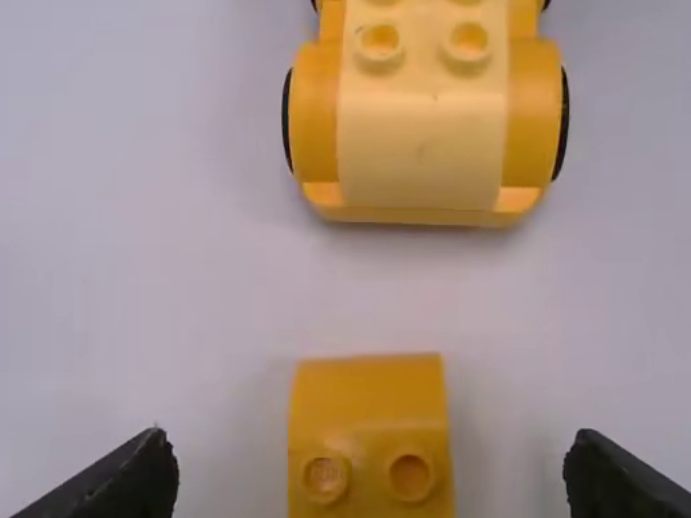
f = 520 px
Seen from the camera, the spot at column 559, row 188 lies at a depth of 13 cm.
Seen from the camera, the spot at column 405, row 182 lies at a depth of 11 cm.
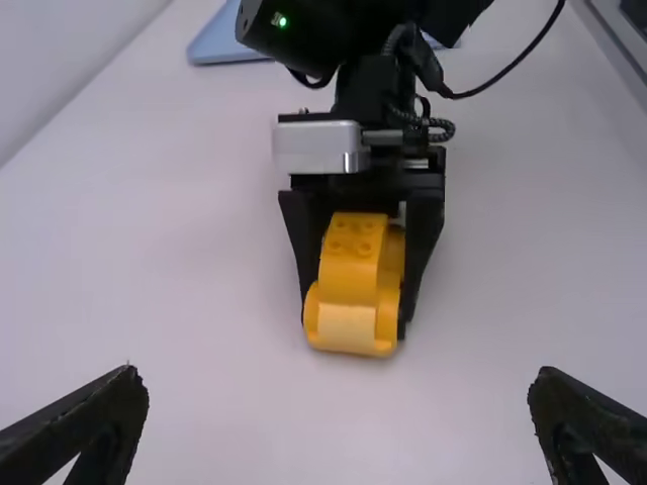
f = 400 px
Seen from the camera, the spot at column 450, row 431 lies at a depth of 21 cm.
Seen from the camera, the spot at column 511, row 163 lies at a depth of 33 cm.
